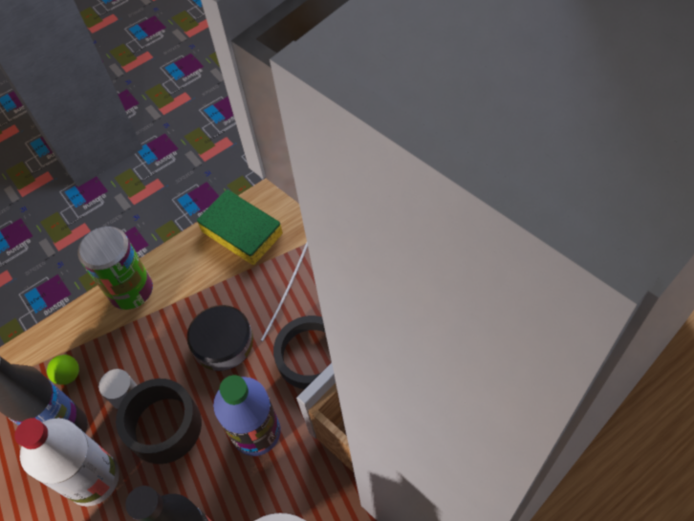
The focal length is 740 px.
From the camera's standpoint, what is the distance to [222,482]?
3.012ft

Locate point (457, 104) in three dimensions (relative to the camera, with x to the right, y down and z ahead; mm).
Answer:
(38, -54, 258)

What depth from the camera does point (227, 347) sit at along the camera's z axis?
973 millimetres

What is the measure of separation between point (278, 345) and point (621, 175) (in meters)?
0.778

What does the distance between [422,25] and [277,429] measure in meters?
0.722

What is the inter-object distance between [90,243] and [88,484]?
0.304 meters

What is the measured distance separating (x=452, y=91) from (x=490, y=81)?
14 mm

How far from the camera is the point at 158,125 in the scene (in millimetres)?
2475

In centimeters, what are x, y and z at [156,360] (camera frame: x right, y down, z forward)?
(-25.9, 13.6, 100.8)

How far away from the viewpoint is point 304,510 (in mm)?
894

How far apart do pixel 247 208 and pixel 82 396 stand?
1.131 feet

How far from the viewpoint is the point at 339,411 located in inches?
35.56

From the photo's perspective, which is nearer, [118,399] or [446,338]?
[446,338]

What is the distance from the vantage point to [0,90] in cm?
260.7

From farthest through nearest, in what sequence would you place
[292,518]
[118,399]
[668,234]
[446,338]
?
[118,399] > [292,518] > [446,338] > [668,234]

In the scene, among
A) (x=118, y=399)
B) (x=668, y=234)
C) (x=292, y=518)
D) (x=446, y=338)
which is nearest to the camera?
(x=668, y=234)

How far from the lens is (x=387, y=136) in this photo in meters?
0.252

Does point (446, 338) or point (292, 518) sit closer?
point (446, 338)

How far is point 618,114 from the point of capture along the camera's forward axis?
25.1 cm

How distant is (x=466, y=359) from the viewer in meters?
0.336

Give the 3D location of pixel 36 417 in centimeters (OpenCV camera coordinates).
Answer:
(-35.8, 18.1, 85.6)

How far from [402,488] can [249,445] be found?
30.7cm
